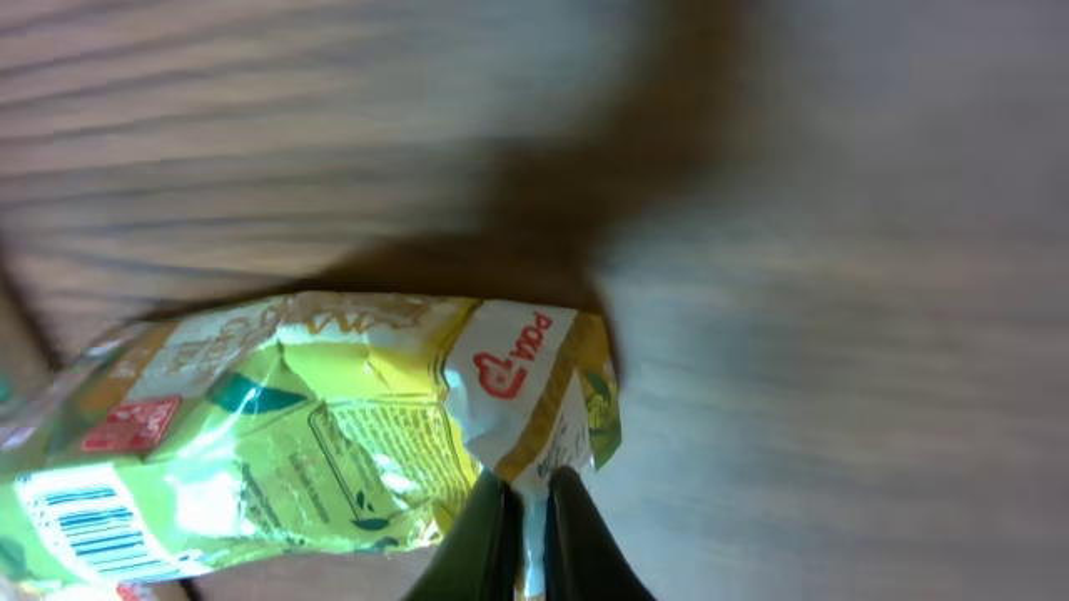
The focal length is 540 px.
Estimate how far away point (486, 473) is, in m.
0.086
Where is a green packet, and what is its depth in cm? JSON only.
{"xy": [284, 424], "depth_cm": 10.7}
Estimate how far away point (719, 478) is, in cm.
13.7
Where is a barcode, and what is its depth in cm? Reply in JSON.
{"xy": [97, 540], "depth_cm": 11.2}
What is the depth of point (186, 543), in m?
0.113
